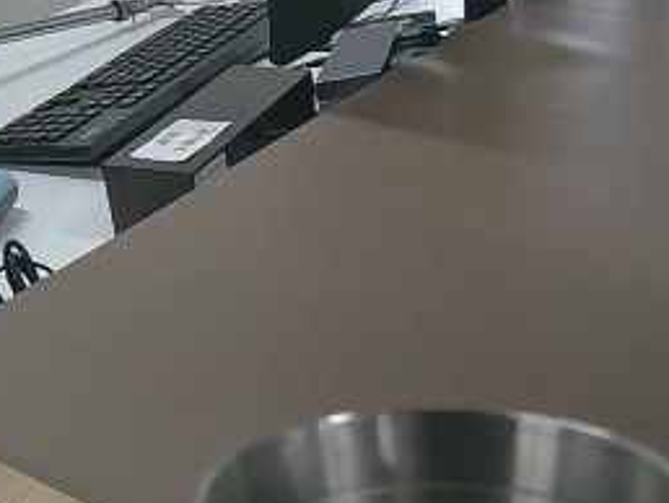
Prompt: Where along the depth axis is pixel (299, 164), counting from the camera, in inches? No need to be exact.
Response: 32 in.

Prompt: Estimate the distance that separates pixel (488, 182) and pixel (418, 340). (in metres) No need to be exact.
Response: 0.19 m.

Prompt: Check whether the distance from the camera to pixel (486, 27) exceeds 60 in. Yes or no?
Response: No.

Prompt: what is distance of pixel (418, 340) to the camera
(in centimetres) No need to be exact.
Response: 60 cm.

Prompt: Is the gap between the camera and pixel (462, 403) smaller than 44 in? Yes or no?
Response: Yes.

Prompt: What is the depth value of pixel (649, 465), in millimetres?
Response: 120 mm.

